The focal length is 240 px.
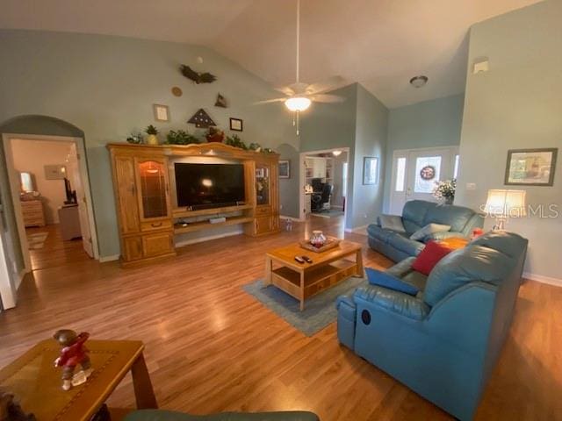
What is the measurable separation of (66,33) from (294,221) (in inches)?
233

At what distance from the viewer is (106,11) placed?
3172 mm

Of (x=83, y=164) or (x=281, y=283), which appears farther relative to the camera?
(x=83, y=164)

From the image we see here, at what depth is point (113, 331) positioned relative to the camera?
2.30 meters

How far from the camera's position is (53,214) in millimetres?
7109

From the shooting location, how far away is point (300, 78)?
17.9ft

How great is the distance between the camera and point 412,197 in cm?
627

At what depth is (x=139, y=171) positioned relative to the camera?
12.6ft

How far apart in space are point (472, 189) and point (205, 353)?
4380mm

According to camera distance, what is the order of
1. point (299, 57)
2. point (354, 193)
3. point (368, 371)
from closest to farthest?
point (368, 371) < point (299, 57) < point (354, 193)

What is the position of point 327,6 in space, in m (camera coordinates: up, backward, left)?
(2.97, -3.46, -0.67)

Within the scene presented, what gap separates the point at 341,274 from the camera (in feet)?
10.1

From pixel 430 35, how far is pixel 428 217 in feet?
9.51

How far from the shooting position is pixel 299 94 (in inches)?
111

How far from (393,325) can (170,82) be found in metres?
5.05

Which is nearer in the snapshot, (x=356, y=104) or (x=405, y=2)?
(x=405, y=2)

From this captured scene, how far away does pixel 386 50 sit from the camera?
4184 mm

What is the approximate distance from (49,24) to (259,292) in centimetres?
455

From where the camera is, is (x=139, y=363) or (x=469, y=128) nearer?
(x=139, y=363)

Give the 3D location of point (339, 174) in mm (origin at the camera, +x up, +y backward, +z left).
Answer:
(1468, -9570, -2353)

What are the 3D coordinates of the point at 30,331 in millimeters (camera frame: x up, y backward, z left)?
(-1179, -2303, 2431)

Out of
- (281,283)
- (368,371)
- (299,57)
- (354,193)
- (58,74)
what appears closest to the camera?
(368,371)

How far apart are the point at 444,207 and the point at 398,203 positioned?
2.67m
